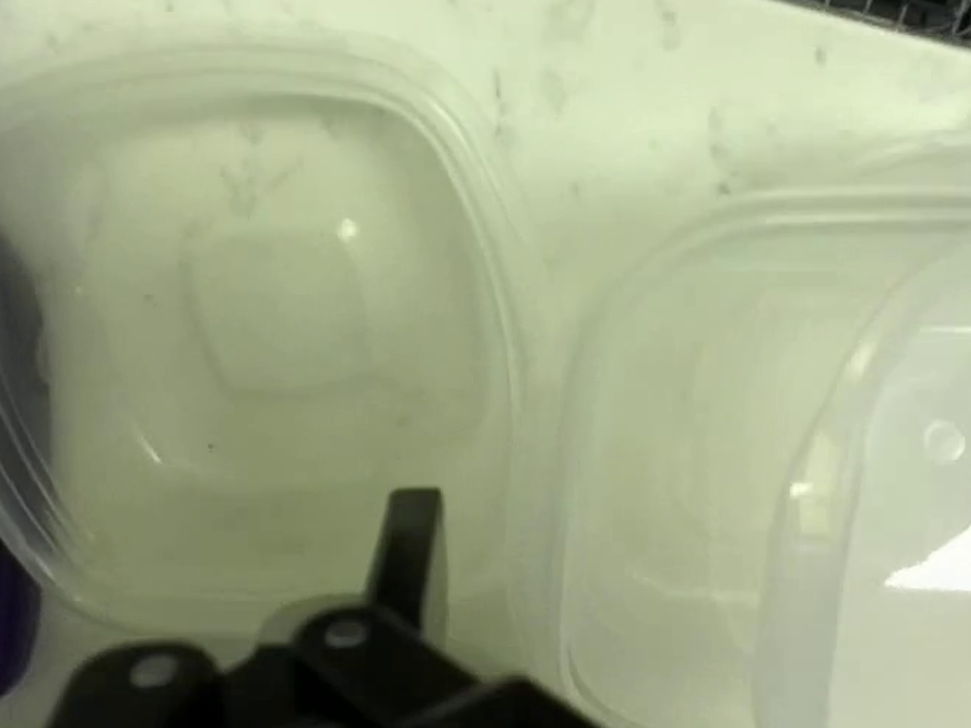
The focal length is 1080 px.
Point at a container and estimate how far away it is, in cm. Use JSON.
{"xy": [199, 227], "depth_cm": 33.0}
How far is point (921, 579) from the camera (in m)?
0.36
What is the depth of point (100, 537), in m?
0.38
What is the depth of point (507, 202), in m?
0.32
